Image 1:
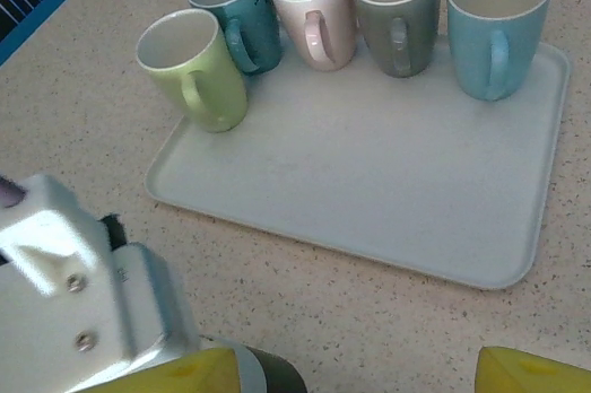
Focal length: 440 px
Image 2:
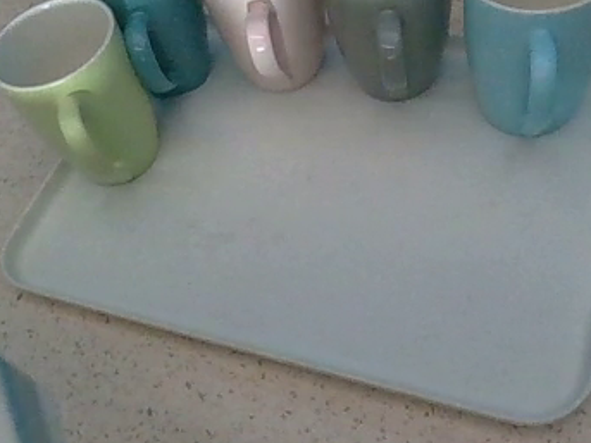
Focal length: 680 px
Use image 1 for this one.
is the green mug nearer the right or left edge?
left
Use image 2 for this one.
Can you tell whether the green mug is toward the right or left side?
left
